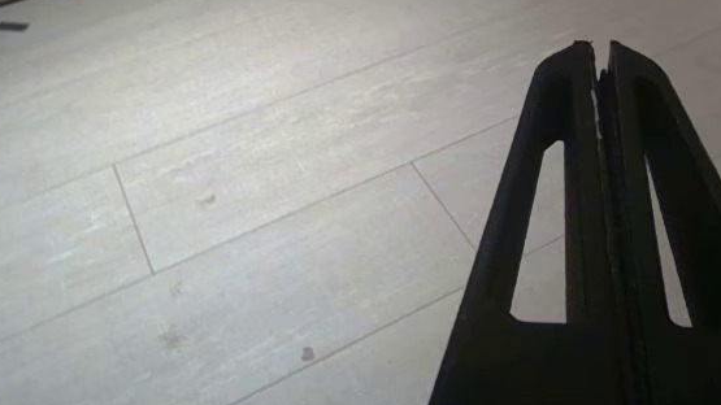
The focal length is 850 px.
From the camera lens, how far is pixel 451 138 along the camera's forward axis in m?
1.069

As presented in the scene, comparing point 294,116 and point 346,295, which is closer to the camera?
point 346,295

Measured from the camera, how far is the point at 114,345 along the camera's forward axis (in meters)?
0.945

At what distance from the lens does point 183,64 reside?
1.246 m

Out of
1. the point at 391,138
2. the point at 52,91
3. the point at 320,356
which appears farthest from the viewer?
the point at 52,91

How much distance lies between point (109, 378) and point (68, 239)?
0.672 ft

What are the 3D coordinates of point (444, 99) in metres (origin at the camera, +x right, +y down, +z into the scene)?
(0.115, -0.138, 1.119)

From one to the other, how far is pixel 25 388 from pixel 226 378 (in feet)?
0.643

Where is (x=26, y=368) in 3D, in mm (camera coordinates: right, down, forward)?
(-322, 160, 943)

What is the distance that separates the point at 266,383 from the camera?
883mm

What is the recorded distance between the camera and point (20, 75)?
127.5 cm

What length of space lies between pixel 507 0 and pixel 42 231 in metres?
0.693

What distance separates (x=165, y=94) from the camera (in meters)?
1.207

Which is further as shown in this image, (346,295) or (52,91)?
(52,91)

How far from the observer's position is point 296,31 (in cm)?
126.5

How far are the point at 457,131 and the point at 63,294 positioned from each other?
480mm

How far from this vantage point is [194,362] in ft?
2.997

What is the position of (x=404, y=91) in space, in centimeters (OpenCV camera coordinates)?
(6.3, -15.1, 114.3)

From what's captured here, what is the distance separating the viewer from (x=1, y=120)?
47.78 inches

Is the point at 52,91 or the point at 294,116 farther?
the point at 52,91

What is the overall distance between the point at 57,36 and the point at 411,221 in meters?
0.656

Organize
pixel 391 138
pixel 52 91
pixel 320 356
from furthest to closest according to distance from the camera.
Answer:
pixel 52 91 > pixel 391 138 > pixel 320 356

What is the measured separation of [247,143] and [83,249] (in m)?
0.223
